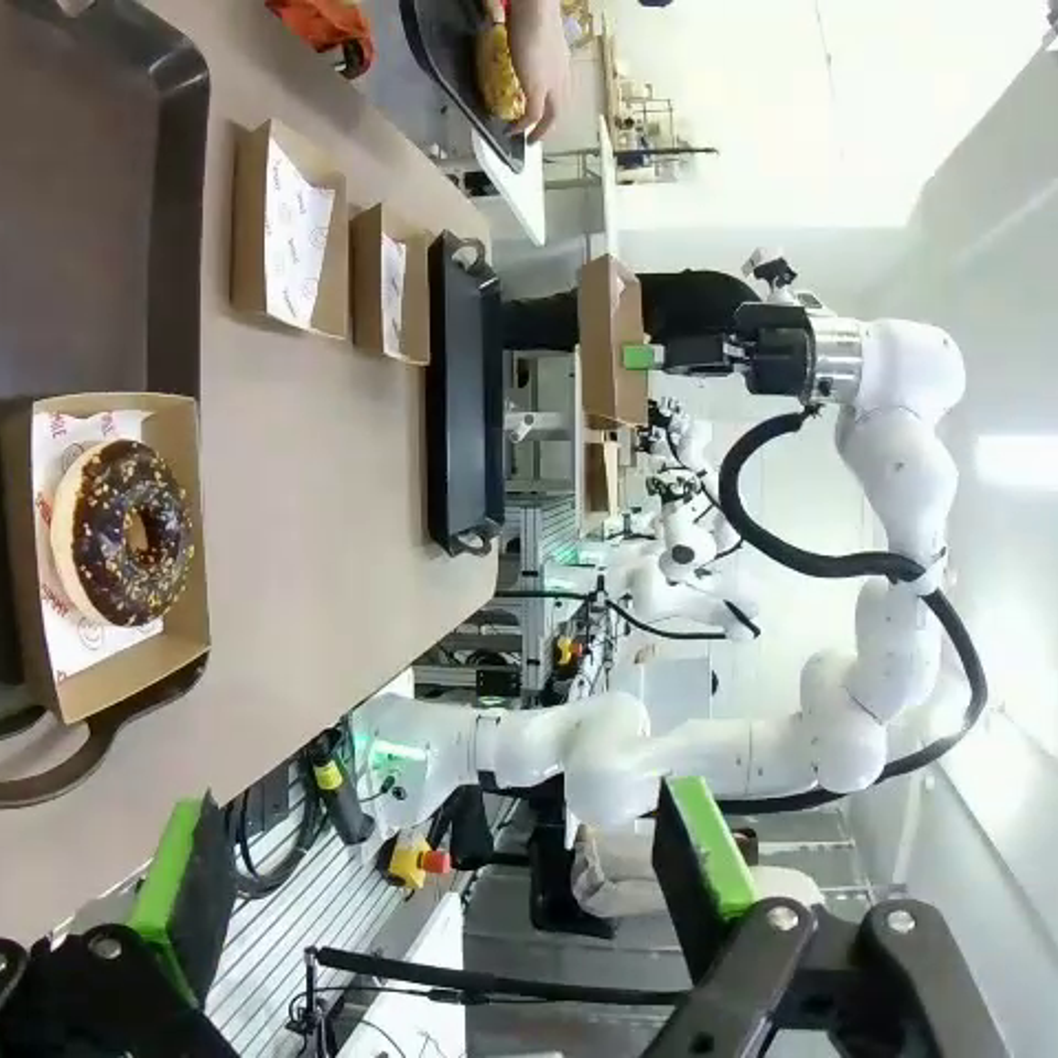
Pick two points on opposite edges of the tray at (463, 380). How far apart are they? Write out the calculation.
Actual size: about 40.1 cm
Edge pixels: (465, 241), (465, 552)
Size in the image = 552 - 241 = 311 px
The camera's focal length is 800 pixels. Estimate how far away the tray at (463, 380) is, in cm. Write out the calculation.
Distance = focal length * actual size / size in the image = 800 * 40.1 / 311 = 103.2 cm
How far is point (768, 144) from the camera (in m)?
3.821
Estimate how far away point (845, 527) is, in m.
4.650
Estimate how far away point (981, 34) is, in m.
3.069
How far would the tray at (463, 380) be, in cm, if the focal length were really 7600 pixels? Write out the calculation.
Distance = focal length * actual size / size in the image = 7600 * 40.1 / 311 = 979.9 cm
